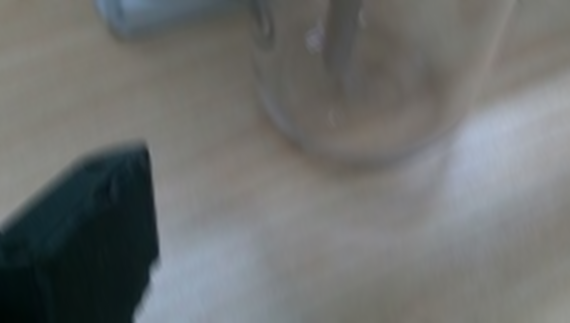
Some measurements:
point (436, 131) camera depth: 17.7 centimeters.
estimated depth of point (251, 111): 18.0 centimeters.
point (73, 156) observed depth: 17.0 centimeters.
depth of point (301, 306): 14.5 centimeters.
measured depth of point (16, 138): 17.3 centimeters.
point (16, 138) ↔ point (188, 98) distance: 5.4 centimeters.
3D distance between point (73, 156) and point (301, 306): 8.3 centimeters.
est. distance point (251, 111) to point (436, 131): 6.2 centimeters.
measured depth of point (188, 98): 18.3 centimeters.
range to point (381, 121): 17.9 centimeters.
